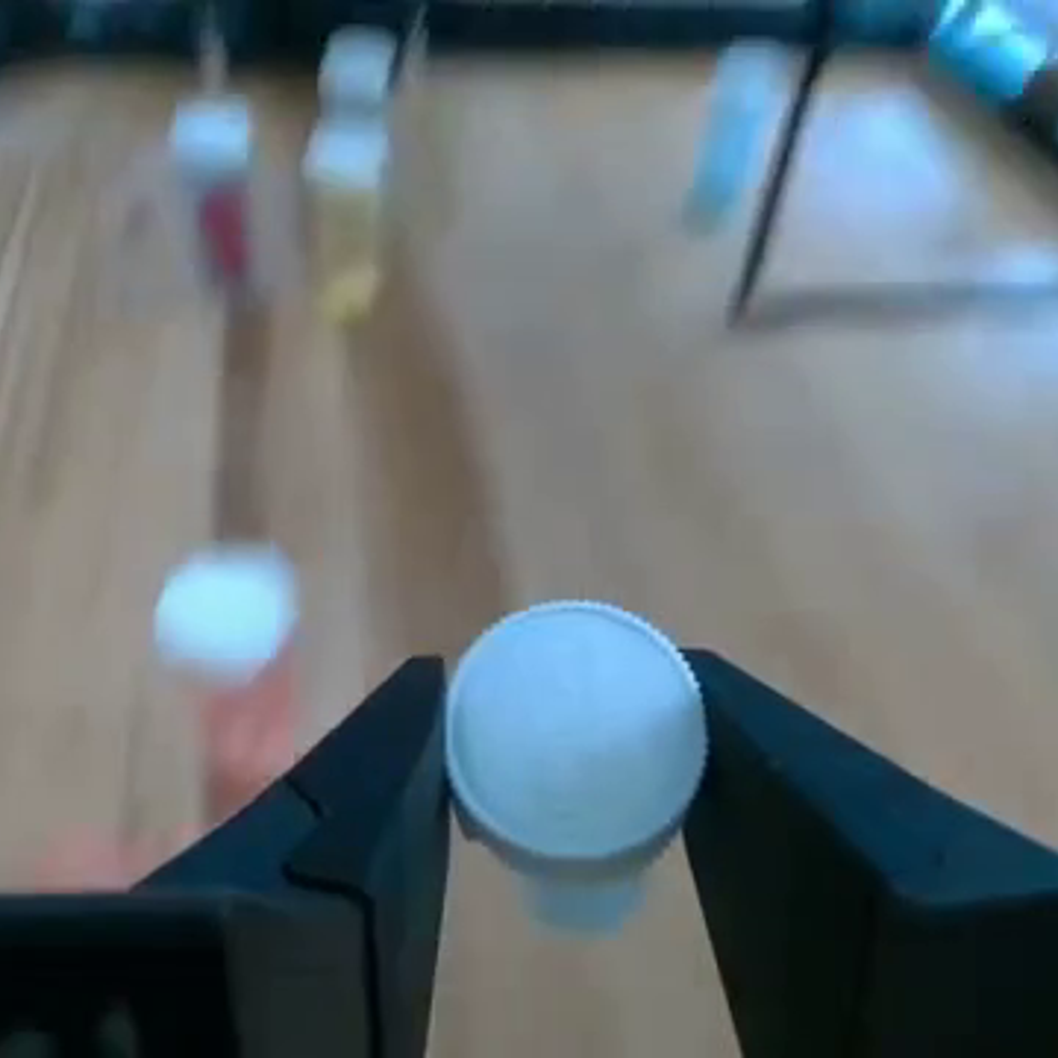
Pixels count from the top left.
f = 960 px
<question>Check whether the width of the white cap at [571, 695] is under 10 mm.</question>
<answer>Nope.</answer>
